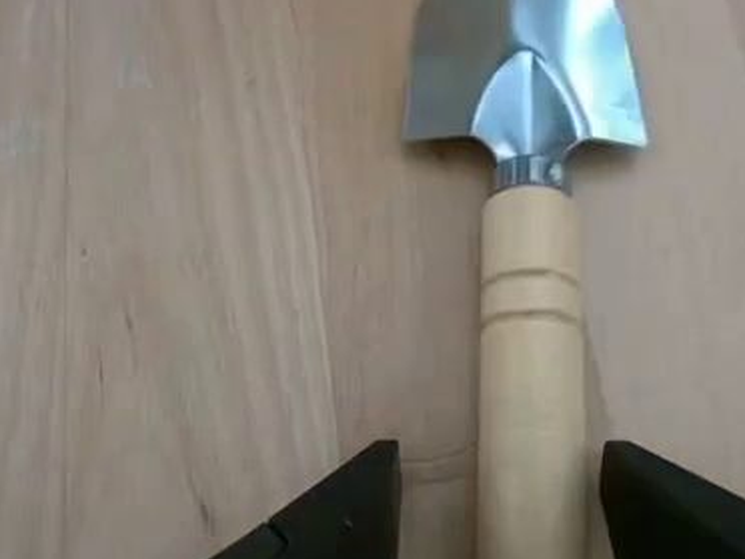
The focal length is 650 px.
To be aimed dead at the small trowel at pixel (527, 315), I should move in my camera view up.
